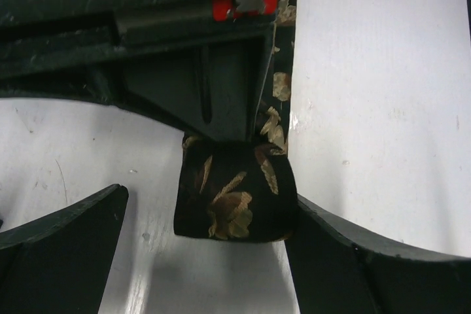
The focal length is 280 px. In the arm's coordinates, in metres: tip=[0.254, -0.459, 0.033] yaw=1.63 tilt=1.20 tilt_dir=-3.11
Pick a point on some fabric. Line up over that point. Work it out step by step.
Fabric: at (237, 202)
Where the gripper would land: (200, 192)
Offset right in the image ≈ 0.015 m
Offset up in the image ≈ -0.009 m
Image right, in the arm's axes = (cos(yaw), sin(yaw)) = (cos(1.63), sin(1.63)) = (-0.059, 0.998)
Image up, in the arm's axes = (-sin(yaw), cos(yaw)) = (-0.998, -0.059)
Move = offset right * image right + offset up * image up = 0.015 * (-0.059, 0.998) + (-0.009) * (-0.998, -0.059) = (0.008, 0.016) m
New position = tip + move = (0.254, -0.459) + (0.008, 0.016) = (0.262, -0.443) m
Distance to move = sqrt(0.008^2 + 0.016^2) = 0.018 m
Lined up before moving (within 0.02 m)? 0.018 < 0.02, so yes
